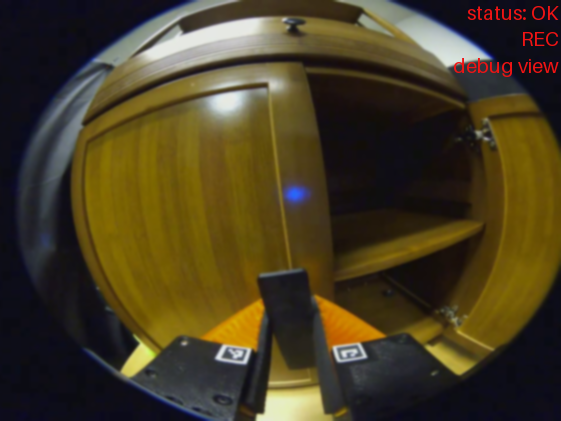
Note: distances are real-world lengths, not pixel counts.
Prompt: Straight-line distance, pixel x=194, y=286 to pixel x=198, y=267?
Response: 2.5cm

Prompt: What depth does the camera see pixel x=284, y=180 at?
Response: 12.4cm

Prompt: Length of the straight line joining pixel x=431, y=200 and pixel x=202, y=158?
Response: 38.4cm

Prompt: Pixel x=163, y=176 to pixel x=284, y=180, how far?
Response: 9.7cm

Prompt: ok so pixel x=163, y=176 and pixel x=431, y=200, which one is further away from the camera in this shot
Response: pixel x=431, y=200

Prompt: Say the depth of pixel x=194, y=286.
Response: 14.2cm

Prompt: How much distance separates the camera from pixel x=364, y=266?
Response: 14.1cm

